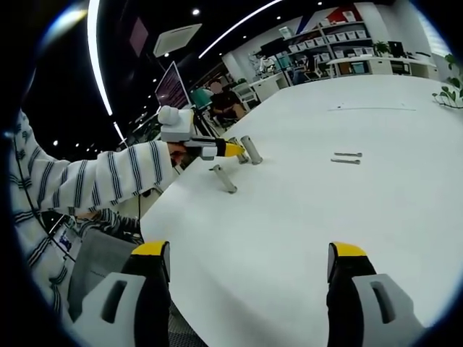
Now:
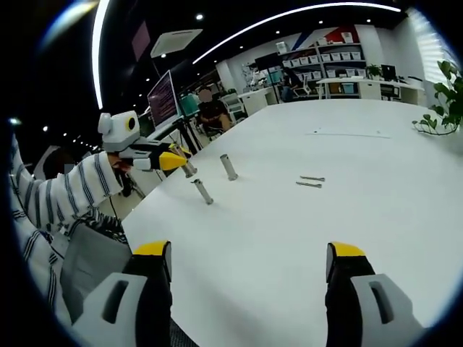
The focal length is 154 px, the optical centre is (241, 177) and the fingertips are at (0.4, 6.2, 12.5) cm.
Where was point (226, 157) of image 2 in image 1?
[247, 139]
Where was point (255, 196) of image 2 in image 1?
[285, 179]
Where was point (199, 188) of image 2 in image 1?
[219, 175]
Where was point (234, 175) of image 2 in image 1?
[258, 158]
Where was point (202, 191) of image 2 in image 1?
[223, 179]
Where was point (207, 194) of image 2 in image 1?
[229, 181]
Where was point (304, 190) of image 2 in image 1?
[339, 167]
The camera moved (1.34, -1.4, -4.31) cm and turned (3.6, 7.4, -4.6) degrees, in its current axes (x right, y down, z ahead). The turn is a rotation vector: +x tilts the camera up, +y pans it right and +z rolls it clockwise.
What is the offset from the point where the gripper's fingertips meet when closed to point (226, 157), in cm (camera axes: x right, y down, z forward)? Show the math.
Match in image 1: (247, 139)
Lens distortion: small
Corrected for the turn = (247, 139) rotated by (-3.6, -7.4, 4.6) degrees = (230, 149)
Parallax in y = 149 - 157 = -8 px, too small to triangulate
Estimated depth ≈ 35.2 cm
Right of the camera ≈ -3.5 cm
Down from the camera ≈ -4.4 cm
From the fingertips = (right, down, depth) - fingertips = (-3.5, -4.4, 35.2) - (0.4, 6.2, 12.5) = (-3.9, -10.6, 22.7) cm
Between the fingers? no
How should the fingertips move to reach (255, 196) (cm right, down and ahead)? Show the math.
Match in image 1: (285, 179)
Lens distortion: small
Corrected for the turn = (285, 179) rotated by (-3.6, -7.4, 4.6) degrees = (264, 191)
Parallax in x = 264 - 255 = 9 px, too small to triangulate
Estimated depth ≈ 30.4 cm
Right of the camera ≈ 2.8 cm
Down from the camera ≈ 4.0 cm
From the fingertips = (right, down, depth) - fingertips = (2.8, 4.0, 30.4) - (0.4, 6.2, 12.5) = (2.4, -2.2, 17.9) cm
Between the fingers? no
